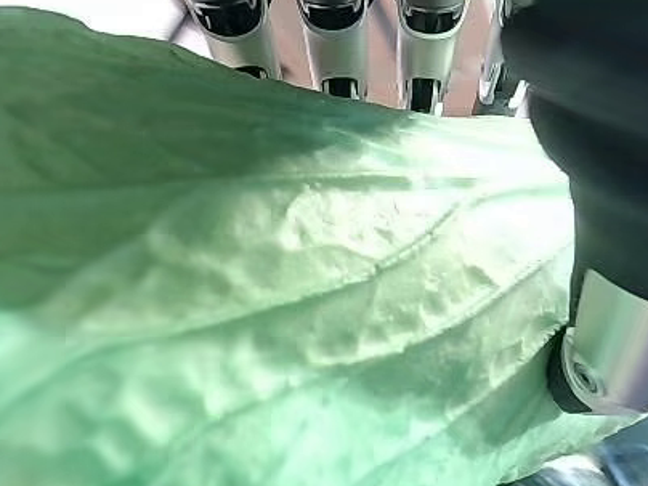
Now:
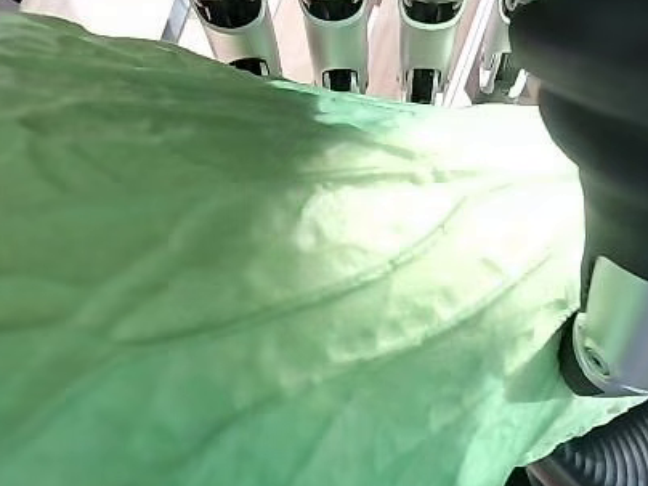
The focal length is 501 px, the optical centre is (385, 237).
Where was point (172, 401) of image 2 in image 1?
moved
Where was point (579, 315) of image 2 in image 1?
on the gripper
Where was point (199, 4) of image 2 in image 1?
on the gripper
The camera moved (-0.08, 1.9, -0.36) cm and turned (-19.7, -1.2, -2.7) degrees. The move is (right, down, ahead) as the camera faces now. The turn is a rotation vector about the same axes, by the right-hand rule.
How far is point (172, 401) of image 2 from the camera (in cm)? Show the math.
Match in image 1: it moved, so can't triangulate
Estimated depth: about 7.1 cm
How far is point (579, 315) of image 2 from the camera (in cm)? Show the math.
Match in image 1: it moves with the camera, so can't triangulate
Estimated depth: about 9.9 cm
